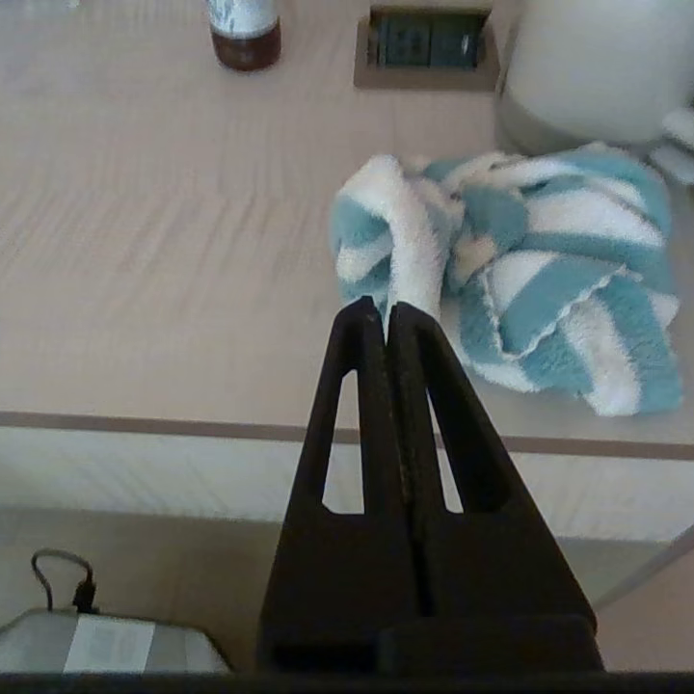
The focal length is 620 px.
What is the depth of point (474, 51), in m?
0.583
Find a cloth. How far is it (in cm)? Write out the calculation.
Position in the image: (522, 275)
Edges: (331, 254), (674, 285)
Apparent size = √((674 − 331)² + (285 − 254)²) = 344 px
Actual size ≈ 20.4 cm
Distance from the camera = focal length × actual size ÷ apparent size = 620 × 20.4 ÷ 344 = 36.8 cm
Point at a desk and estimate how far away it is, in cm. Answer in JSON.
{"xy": [11, 241], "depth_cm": 46.8}
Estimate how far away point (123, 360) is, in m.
0.406
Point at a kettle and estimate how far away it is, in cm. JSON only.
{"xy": [613, 64], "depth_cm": 40.2}
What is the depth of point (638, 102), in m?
0.416
